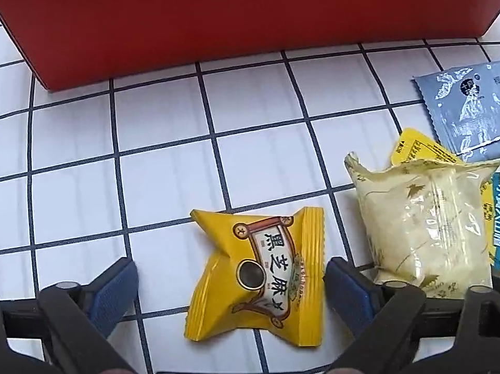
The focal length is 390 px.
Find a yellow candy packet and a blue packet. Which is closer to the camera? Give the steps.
Yellow candy packet: at (263, 274), depth ~ 13.7 cm
Blue packet: at (488, 110), depth ~ 17.5 cm
Comparison: 13.7 < 17.5
Closer to the camera: yellow candy packet
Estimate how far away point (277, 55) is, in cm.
20.2
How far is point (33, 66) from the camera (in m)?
0.170
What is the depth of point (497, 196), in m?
0.162
